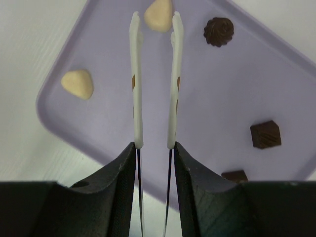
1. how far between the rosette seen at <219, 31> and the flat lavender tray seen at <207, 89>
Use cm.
Approx. 5.9 cm
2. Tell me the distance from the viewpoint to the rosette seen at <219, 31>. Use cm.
Approx. 18.8 cm
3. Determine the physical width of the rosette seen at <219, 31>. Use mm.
Approx. 29 mm
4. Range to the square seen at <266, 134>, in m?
Approx. 0.207 m
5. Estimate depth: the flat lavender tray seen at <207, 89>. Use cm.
Approx. 21.5 cm
